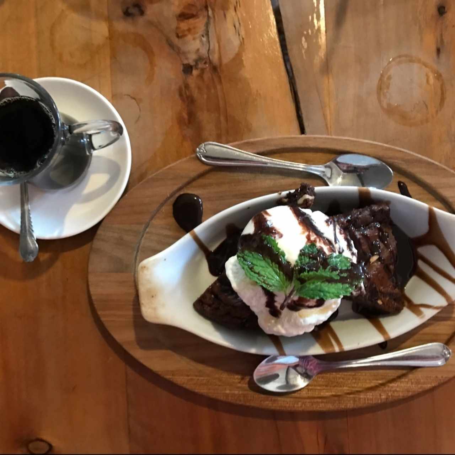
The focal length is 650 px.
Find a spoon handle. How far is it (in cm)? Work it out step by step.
Position in the image: (399, 358)
Opposite edges: (319, 366), (451, 352)
Apparent size = sqrt((451 - 319)**2 + (366 - 352)**2) = 133 px
True size ~ 9.7 cm
Distance from the camera = focal length * true size / apparent size = 650 * 9.7 / 133 = 47.4 cm
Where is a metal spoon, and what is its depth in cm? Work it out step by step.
Position in the image: (328, 172)
Opposite edges: (196, 153), (392, 176)
Apparent size = sqrt((392 - 196)**2 + (176 - 153)**2) = 197 px
True size ~ 14.5 cm
Distance from the camera = focal length * true size / apparent size = 650 * 14.5 / 197 = 47.8 cm
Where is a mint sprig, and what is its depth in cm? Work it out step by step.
Position in the image: (304, 271)
Opposite edges: (239, 261), (360, 281)
Apparent size = sqrt((360 - 239)**2 + (281 - 261)**2) = 123 px
True size ~ 8.0 cm
Distance from the camera = focal length * true size / apparent size = 650 * 8.0 / 123 = 42.3 cm
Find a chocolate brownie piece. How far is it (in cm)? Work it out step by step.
Position in the image: (374, 258)
Opposite edges: (367, 207), (382, 313)
Apparent size = sqrt((382 - 367)**2 + (313 - 207)**2) = 107 px
True size ~ 7.6 cm
Distance from the camera = focal length * true size / apparent size = 650 * 7.6 / 107 = 46.2 cm
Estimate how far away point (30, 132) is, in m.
0.450
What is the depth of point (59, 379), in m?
0.492
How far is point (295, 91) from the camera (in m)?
0.489
